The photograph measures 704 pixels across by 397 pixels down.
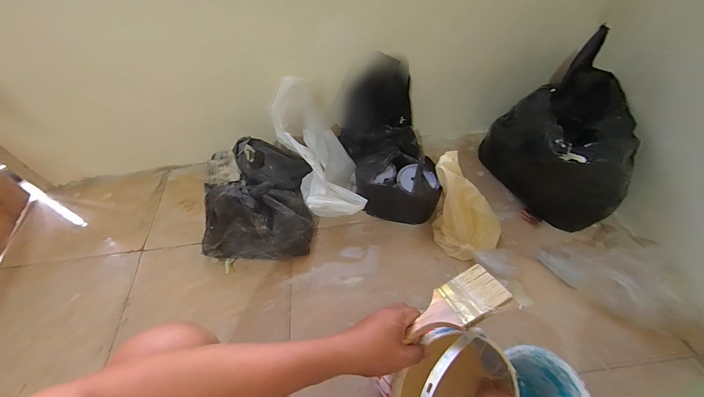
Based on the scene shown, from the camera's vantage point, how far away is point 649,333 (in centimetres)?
60.5

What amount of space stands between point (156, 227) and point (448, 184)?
800 mm

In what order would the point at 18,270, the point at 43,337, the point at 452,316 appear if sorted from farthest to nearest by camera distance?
the point at 18,270, the point at 43,337, the point at 452,316

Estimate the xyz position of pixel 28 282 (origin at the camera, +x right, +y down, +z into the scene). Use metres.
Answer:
(-0.849, 0.219, 0.790)

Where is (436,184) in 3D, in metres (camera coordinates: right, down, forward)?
(0.203, -0.033, 0.725)

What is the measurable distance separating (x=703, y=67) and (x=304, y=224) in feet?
3.727

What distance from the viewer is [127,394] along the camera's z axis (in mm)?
236

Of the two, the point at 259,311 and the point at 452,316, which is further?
the point at 259,311

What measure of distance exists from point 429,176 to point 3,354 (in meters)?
1.053

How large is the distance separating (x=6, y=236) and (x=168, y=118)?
54.0cm

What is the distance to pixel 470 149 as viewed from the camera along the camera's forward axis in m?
0.968

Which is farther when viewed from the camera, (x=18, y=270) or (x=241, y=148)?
(x=18, y=270)

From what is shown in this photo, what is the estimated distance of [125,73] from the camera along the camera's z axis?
32.40 inches

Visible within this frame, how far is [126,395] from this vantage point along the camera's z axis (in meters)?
0.236

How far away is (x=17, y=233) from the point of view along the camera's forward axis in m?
0.884

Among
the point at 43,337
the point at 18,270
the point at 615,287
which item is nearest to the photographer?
the point at 615,287

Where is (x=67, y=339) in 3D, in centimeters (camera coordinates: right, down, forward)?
(-65.2, 32.2, 69.0)

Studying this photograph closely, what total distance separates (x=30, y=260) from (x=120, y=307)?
0.350 meters

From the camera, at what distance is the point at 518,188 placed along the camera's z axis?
0.818 meters

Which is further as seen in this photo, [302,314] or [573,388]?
[302,314]

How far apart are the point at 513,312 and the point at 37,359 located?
1.056 m

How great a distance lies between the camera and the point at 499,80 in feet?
2.998

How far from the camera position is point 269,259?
764 millimetres
